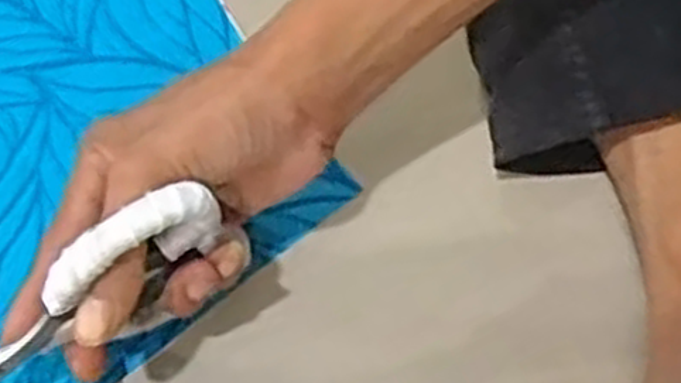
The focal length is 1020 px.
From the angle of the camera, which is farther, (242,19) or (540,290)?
(242,19)

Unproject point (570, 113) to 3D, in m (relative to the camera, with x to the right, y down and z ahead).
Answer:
(0.096, -0.033, 0.439)

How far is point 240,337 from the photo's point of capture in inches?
16.95

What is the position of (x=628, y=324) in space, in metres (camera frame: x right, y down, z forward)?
(0.118, 0.054, 0.442)

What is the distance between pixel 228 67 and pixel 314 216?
104mm

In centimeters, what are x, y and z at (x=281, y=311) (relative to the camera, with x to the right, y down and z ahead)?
(-2.5, 5.0, 43.6)

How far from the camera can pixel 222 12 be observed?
492 millimetres

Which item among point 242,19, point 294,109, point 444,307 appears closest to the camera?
point 294,109

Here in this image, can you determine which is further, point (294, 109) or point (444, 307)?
point (444, 307)

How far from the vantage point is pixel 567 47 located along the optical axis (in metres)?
0.443

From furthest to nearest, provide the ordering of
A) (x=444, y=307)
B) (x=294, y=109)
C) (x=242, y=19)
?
(x=242, y=19)
(x=444, y=307)
(x=294, y=109)

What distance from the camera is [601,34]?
44.2 cm

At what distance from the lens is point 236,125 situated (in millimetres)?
365

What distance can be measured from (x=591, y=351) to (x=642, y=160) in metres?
0.081

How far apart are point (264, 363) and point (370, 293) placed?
54 mm

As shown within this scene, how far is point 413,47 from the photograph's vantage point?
385 mm

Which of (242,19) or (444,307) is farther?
(242,19)

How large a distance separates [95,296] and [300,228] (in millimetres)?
120

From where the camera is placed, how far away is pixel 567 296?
448mm

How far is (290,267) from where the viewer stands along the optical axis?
444mm

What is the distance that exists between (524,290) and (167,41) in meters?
0.200

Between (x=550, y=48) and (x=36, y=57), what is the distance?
0.238 m

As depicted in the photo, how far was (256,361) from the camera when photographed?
42.8cm
